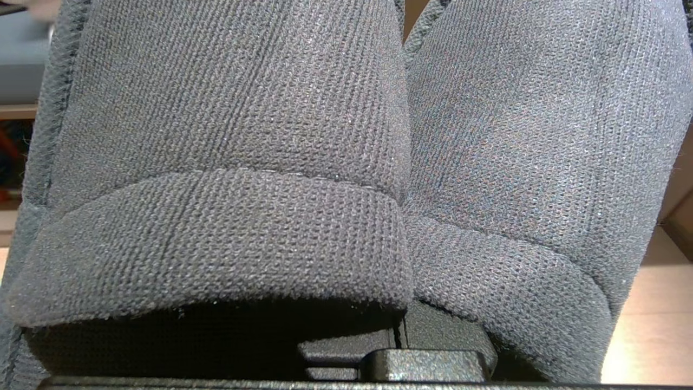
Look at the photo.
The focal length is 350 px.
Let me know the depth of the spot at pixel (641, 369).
approximately 71.9 cm
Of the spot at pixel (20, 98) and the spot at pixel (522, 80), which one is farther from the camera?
the spot at pixel (20, 98)
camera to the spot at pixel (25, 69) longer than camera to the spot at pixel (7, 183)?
no
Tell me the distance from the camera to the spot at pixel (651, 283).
approximately 84.9 cm
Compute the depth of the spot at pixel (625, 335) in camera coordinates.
approximately 76.6 cm
